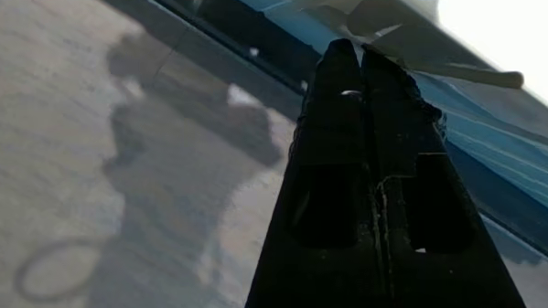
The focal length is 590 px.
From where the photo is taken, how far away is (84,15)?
0.484m

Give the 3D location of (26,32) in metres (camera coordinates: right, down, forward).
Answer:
(-0.202, -0.100, 0.482)

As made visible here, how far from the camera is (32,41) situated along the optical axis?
19.05 inches

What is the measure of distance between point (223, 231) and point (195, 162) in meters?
0.066

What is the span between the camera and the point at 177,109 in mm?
506

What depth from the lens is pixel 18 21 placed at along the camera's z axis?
480 millimetres

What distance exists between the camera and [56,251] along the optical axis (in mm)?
518

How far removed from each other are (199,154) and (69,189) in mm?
113

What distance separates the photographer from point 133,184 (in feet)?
1.687

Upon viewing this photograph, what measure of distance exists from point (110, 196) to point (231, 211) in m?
0.104

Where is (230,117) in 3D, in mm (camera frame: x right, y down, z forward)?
(-39, -32, 511)

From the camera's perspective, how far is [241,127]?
51.3cm

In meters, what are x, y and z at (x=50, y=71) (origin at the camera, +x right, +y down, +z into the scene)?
(-0.184, -0.068, 0.490)

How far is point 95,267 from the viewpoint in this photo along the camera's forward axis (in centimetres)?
52.4

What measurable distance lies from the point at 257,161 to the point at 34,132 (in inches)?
7.34

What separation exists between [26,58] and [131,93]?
8.8 cm

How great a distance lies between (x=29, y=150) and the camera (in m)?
0.501

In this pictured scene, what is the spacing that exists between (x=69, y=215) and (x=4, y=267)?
0.068m
